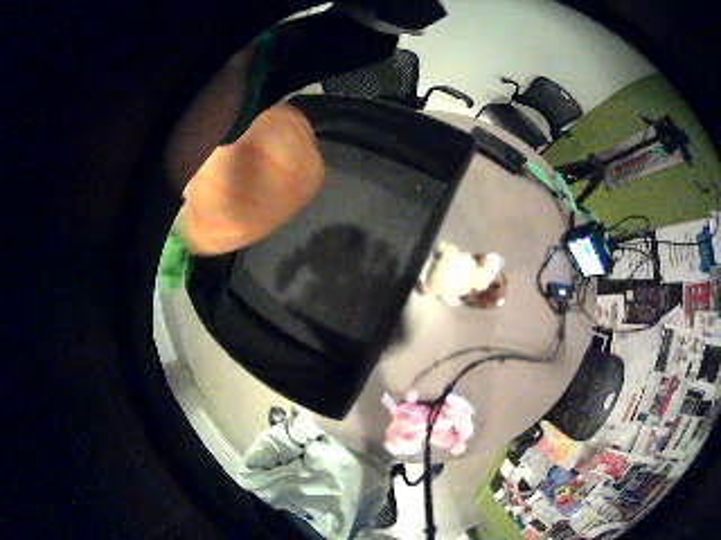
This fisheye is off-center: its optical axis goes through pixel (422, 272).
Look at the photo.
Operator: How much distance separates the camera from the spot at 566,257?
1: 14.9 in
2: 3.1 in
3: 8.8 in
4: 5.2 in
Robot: 1: 14.9 in
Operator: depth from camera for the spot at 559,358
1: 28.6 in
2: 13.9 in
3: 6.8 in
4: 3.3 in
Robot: 2: 13.9 in
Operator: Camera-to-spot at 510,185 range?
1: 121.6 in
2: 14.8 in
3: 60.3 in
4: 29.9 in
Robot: 2: 14.8 in
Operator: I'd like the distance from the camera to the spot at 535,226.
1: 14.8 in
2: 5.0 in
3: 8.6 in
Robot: 1: 14.8 in
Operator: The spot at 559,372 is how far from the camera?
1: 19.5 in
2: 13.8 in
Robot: 2: 13.8 in
